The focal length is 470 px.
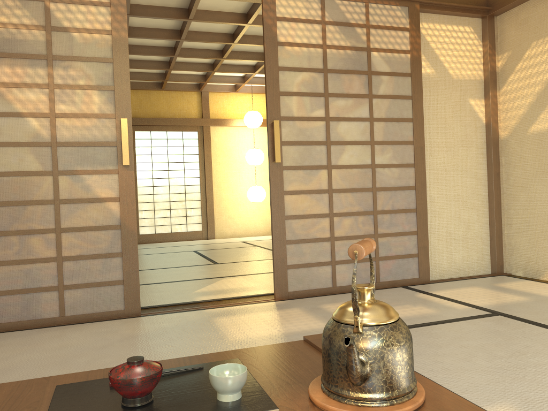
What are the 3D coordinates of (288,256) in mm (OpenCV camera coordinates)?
(107, 373, 3460)

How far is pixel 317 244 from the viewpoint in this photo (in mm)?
3533

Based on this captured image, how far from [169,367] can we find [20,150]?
234 centimetres

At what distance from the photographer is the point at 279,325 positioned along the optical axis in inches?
107

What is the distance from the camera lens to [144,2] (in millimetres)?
5421

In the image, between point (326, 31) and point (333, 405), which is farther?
point (326, 31)

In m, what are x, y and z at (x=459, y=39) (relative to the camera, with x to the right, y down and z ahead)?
(1.59, -1.42, 4.06)

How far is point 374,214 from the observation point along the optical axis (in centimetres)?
368

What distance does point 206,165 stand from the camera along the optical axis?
9272 millimetres

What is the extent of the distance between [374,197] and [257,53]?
14.8 ft

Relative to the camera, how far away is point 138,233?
8.91 meters

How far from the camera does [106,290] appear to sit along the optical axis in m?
3.07

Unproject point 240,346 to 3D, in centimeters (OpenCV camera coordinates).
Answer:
(-17, 70, 236)

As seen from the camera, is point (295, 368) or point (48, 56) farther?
point (48, 56)

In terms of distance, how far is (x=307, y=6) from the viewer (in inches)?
138

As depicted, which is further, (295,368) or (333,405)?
(295,368)

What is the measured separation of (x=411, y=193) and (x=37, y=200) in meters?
2.70

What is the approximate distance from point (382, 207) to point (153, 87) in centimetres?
649

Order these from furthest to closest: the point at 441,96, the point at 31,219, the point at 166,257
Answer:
the point at 166,257 > the point at 441,96 > the point at 31,219

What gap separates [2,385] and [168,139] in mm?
8357

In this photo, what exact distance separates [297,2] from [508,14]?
1869 millimetres

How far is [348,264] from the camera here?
3613 millimetres

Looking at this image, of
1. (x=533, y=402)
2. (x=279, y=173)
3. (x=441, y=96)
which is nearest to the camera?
(x=533, y=402)
